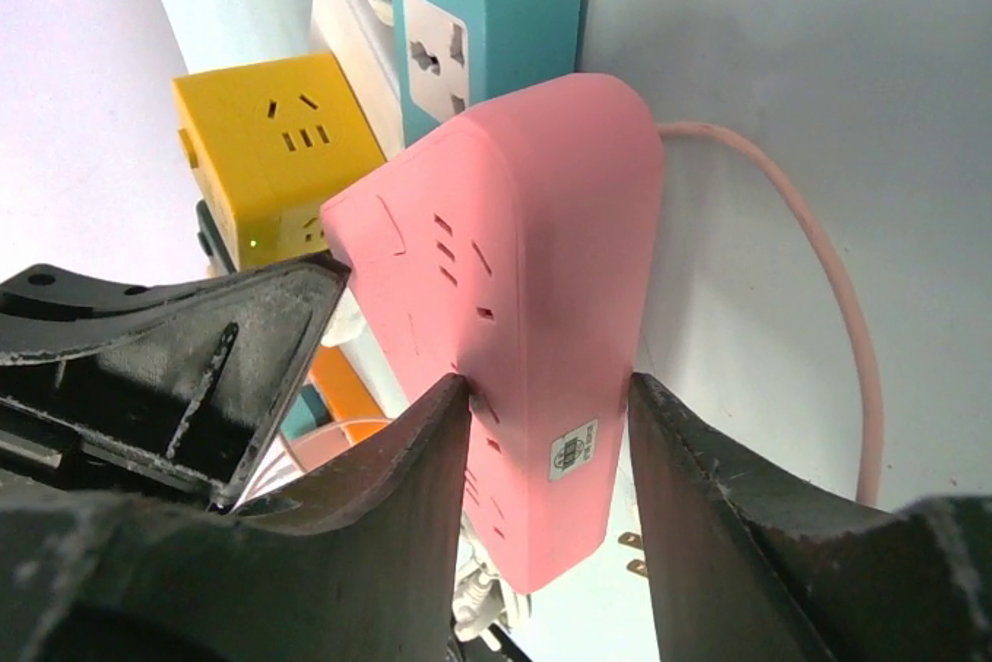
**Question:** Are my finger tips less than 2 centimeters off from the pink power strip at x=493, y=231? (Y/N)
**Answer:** N

